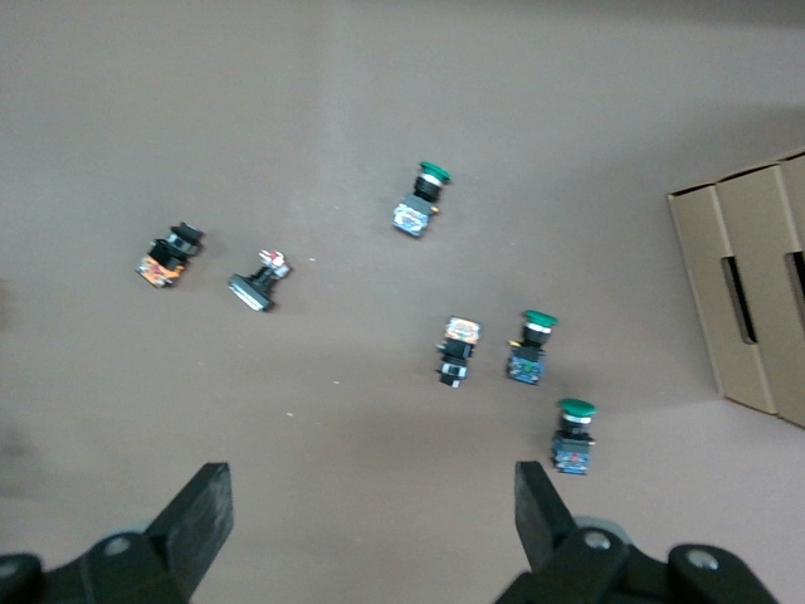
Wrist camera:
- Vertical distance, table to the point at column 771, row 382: 90 mm
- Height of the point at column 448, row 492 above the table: 0 mm
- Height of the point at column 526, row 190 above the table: 0 mm
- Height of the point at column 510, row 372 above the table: 19 mm
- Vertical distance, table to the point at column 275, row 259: 18 mm
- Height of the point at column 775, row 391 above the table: 91 mm
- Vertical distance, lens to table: 558 mm
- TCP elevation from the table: 398 mm
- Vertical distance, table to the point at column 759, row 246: 118 mm
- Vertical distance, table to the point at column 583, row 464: 25 mm
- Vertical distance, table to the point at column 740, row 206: 108 mm
